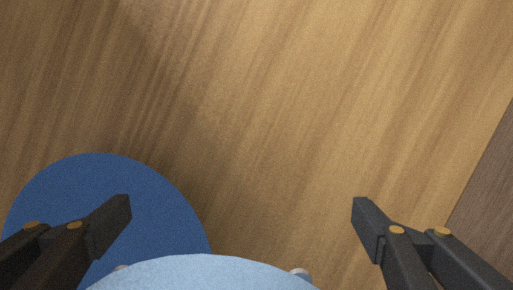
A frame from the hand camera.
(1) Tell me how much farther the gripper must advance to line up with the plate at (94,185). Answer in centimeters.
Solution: 6.9 cm.
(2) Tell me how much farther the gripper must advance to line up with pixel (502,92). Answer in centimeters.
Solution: 6.0 cm.
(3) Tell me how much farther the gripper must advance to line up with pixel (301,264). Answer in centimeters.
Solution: 4.6 cm.
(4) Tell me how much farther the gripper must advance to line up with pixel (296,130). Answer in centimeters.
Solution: 7.0 cm.
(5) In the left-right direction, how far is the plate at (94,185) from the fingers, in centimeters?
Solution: Left 10.8 cm.
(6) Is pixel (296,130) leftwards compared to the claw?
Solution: No.
